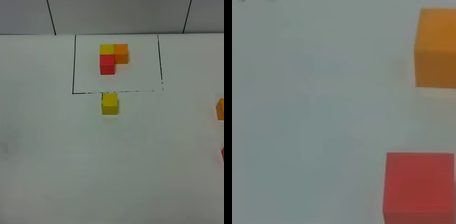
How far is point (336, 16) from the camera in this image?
52.7 centimetres

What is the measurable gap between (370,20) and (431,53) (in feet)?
0.317

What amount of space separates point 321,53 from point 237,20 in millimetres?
86

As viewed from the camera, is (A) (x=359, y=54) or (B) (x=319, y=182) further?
(A) (x=359, y=54)

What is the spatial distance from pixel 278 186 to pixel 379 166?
6.9cm

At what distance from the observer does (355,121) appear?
0.455 meters

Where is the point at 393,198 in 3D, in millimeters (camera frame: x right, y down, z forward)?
(28, 50, 367)

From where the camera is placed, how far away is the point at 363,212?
0.406 metres

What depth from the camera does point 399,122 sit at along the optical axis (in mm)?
450

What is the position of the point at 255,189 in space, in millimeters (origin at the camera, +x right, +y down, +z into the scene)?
(-59, 52, 427)

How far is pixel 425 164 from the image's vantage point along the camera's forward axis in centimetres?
37.9

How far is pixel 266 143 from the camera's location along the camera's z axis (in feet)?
1.483

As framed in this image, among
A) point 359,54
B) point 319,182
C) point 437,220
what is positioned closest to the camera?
point 437,220

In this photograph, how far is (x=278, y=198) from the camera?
1.381 feet

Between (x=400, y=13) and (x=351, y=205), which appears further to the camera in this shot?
(x=400, y=13)

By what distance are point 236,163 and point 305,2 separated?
167mm

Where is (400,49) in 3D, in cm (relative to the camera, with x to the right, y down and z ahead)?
(4.3, -4.8, 49.5)

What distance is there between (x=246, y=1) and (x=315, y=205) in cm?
21.9

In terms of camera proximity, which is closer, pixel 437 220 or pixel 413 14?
pixel 437 220

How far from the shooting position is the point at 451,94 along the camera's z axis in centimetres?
46.1

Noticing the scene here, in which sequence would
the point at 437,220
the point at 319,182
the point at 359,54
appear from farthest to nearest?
the point at 359,54 > the point at 319,182 > the point at 437,220

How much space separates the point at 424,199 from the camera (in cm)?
36.5

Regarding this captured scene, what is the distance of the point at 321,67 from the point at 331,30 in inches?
1.63
